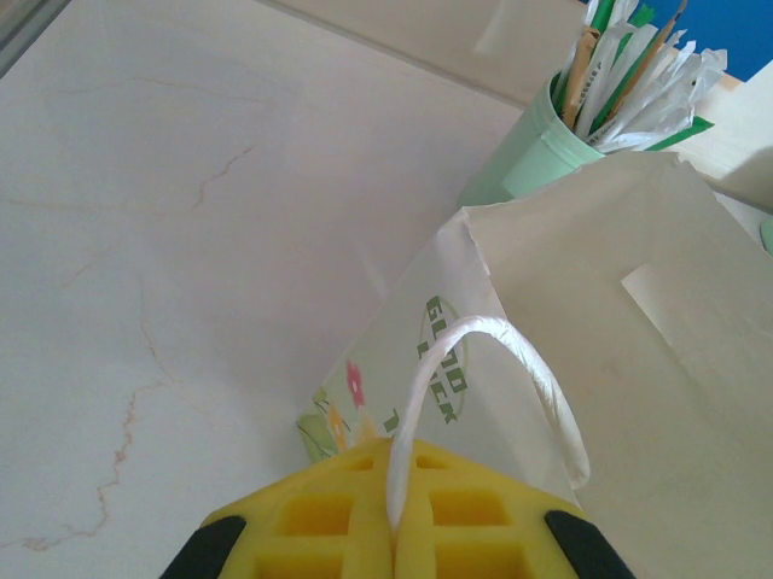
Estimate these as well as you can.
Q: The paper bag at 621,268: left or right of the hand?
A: right
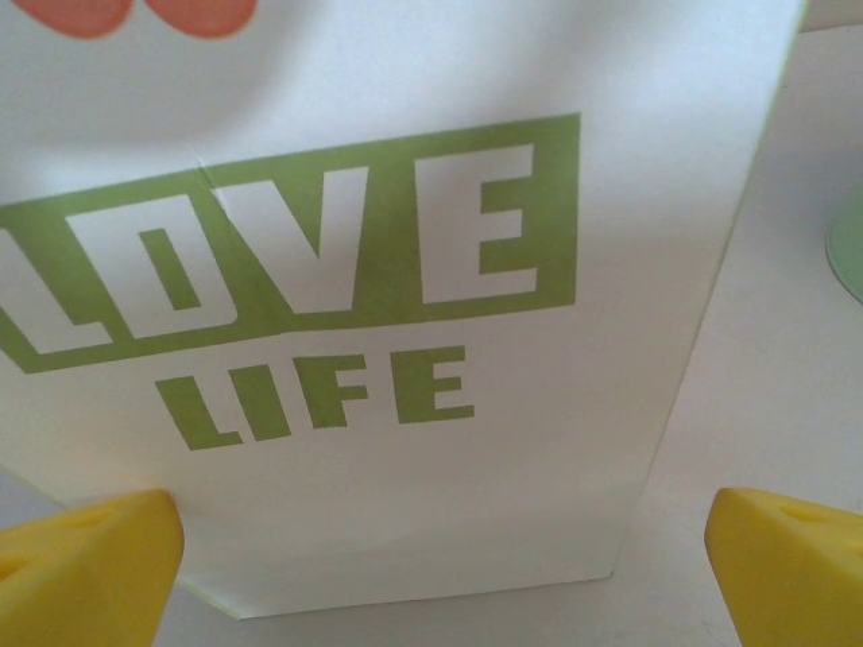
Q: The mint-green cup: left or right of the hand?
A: right
